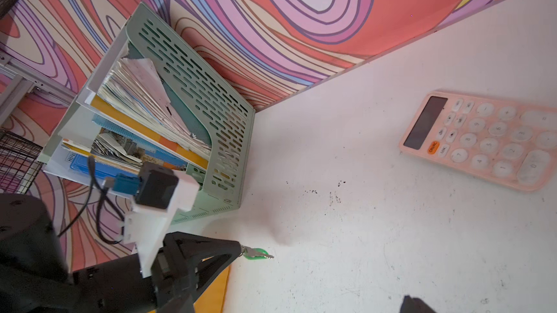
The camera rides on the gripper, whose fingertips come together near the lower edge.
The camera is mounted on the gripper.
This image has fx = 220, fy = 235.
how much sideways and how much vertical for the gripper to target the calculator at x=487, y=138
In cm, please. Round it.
To face the calculator at x=487, y=138 head-on, the hand should translate 20 cm right and 3 cm up.
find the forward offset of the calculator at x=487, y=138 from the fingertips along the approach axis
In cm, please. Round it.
Counting only the direction the gripper points, the calculator at x=487, y=138 is ahead of the jaw tips by 18 cm.
